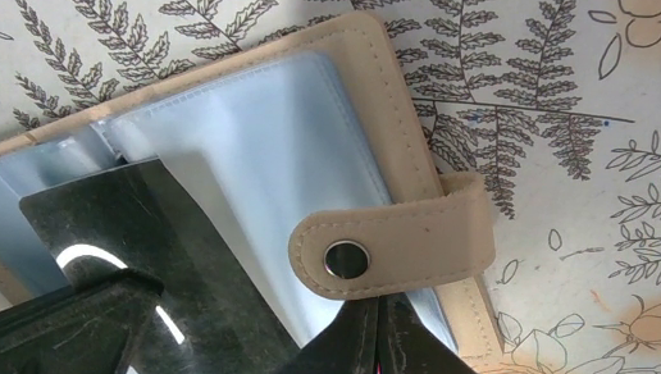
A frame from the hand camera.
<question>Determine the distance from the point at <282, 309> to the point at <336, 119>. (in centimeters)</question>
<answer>About 6.3 cm</answer>
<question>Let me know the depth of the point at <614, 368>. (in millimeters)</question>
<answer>About 145 mm</answer>
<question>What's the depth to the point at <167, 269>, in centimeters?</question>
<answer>About 16.0 cm</answer>
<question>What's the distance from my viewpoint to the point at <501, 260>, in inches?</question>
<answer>About 5.4 in</answer>
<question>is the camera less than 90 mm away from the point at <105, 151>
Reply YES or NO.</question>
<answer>NO</answer>
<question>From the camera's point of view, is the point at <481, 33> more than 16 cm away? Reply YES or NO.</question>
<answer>NO</answer>
